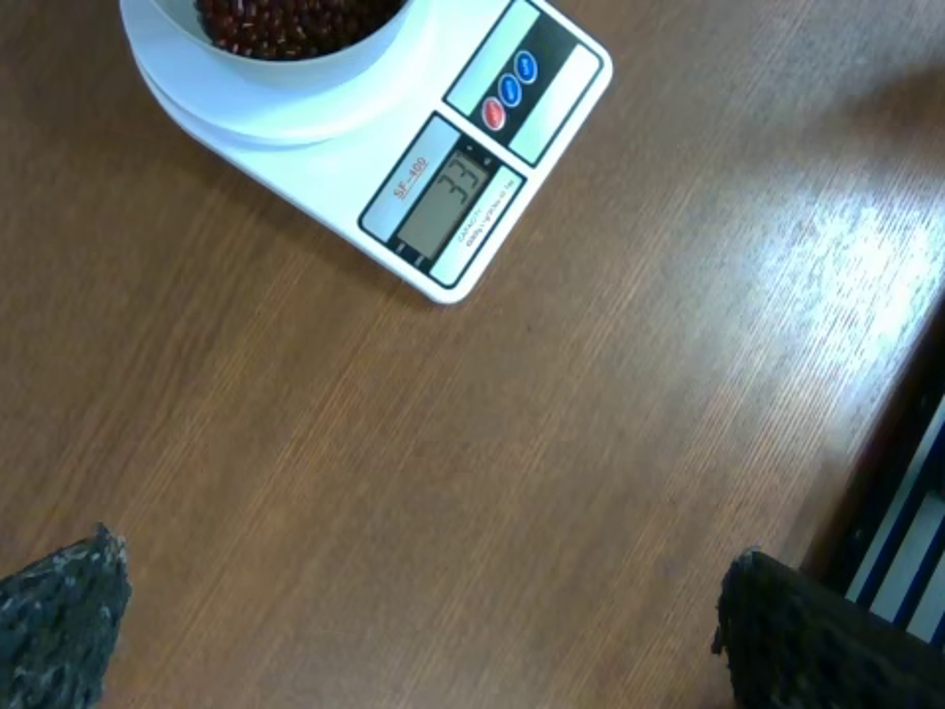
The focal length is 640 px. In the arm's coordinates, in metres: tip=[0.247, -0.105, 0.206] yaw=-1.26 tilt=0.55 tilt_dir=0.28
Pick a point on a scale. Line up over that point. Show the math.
Scale: pixel (414, 150)
Spot straight below the gripper: (422, 466)
Offset right in the image ≈ -0.005 m
Offset up in the image ≈ 0.150 m
Image right, in the arm's axes = (cos(yaw), sin(yaw)) = (cos(-1.26), sin(-1.26)) = (0.306, -0.952)
Image up, in the arm's axes = (-sin(yaw), cos(yaw)) = (0.952, 0.306)
Move = offset right · image right + offset up · image up = -0.005 · (0.306, -0.952) + 0.150 · (0.952, 0.306) = (0.141, 0.051) m
Goal = tip + move = (0.247, -0.105) + (0.141, 0.051) = (0.388, -0.054) m
Distance to move = √(0.141² + 0.051²) = 0.150 m
Lined up to begin with (within 0.02 m)? 0.150 ≥ 0.02, so no
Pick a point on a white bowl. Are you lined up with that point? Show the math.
White bowl: pixel (329, 69)
Spot straight below the gripper: (422, 466)
Offset right in the image ≈ -0.039 m
Offset up in the image ≈ 0.160 m
Image right, in the arm's axes = (cos(yaw), sin(yaw)) = (cos(-1.26), sin(-1.26)) = (0.306, -0.952)
Image up, in the arm's axes = (-sin(yaw), cos(yaw)) = (0.952, 0.306)
Move = offset right · image right + offset up · image up = -0.039 · (0.306, -0.952) + 0.160 · (0.952, 0.306) = (0.140, 0.086) m
Goal = tip + move = (0.247, -0.105) + (0.140, 0.086) = (0.387, -0.019) m
Distance to move = √(0.140² + 0.086²) = 0.164 m
Lined up (within 0.02 m)? 0.164 ≥ 0.02, so no
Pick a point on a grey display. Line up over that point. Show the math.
Grey display: pixel (447, 197)
Spot straight below the gripper: (422, 466)
Offset right in the image ≈ 0.011 m
Offset up in the image ≈ 0.128 m
Image right, in the arm's axes = (cos(yaw), sin(yaw)) = (cos(-1.26), sin(-1.26)) = (0.306, -0.952)
Image up, in the arm's axes = (-sin(yaw), cos(yaw)) = (0.952, 0.306)
Move = offset right · image right + offset up · image up = 0.011 · (0.306, -0.952) + 0.128 · (0.952, 0.306) = (0.125, 0.029) m
Goal = tip + move = (0.247, -0.105) + (0.125, 0.029) = (0.372, -0.076) m
Distance to move = √(0.125² + 0.029²) = 0.128 m
Lined up to begin with (within 0.02 m)? 0.128 ≥ 0.02, so no
